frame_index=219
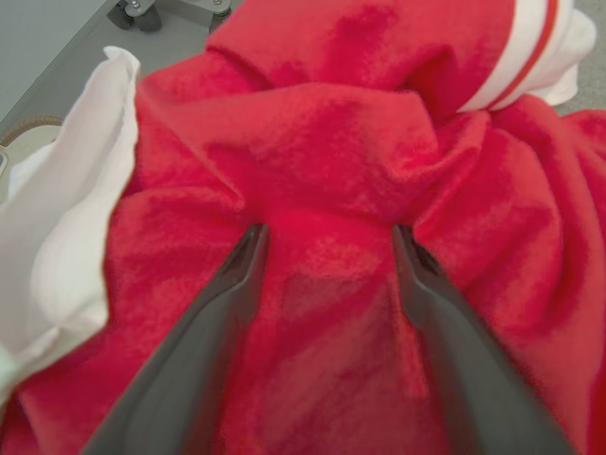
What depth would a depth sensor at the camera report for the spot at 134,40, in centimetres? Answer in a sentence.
It's 67.2cm away.
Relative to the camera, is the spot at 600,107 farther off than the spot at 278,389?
Yes.
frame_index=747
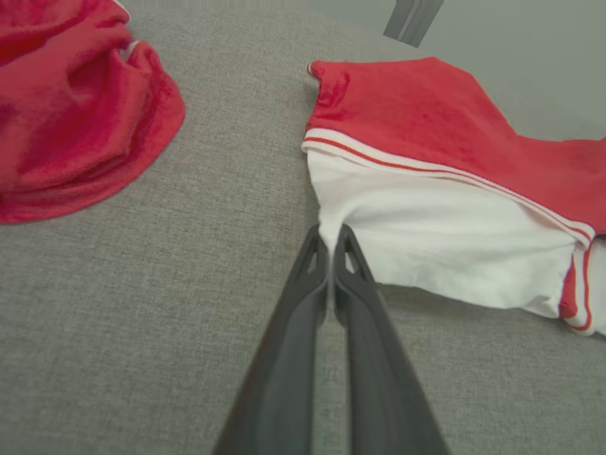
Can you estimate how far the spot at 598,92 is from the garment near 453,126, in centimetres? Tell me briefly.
Estimated: 78.1cm.
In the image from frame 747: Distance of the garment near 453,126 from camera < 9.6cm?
No.
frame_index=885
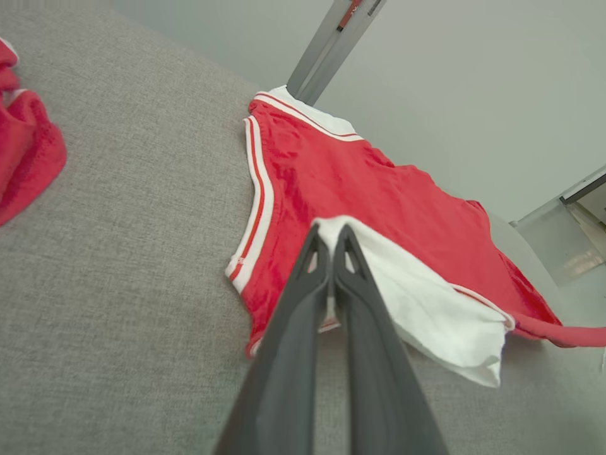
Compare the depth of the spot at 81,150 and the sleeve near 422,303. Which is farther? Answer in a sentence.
It's the spot at 81,150.
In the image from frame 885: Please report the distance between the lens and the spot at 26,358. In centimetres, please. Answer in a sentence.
I'd estimate 13.5cm.
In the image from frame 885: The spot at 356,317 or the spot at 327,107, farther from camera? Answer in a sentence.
The spot at 327,107 is further.
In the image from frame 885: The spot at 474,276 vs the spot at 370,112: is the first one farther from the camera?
No.
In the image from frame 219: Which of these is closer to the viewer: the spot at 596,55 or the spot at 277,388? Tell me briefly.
the spot at 277,388
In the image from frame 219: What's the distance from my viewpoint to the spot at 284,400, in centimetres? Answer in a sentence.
The depth is 8.6cm.
